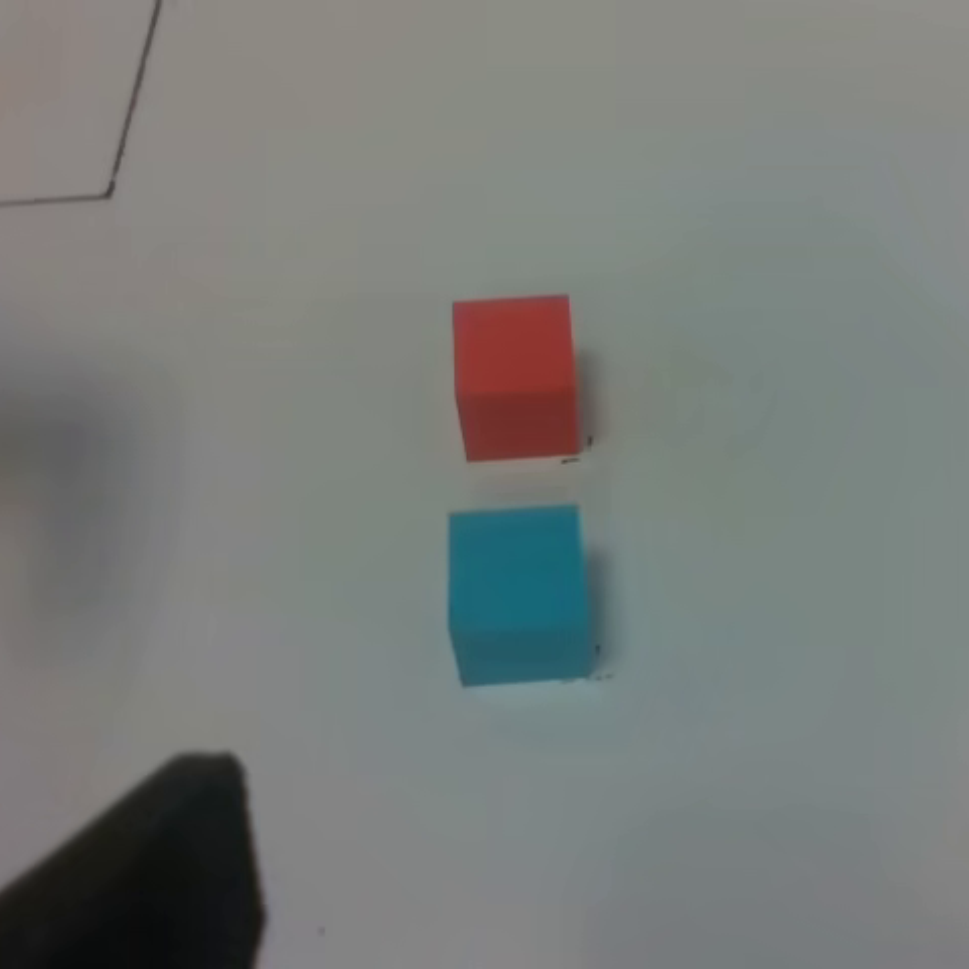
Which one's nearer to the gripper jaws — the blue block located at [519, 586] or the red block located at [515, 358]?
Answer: The blue block
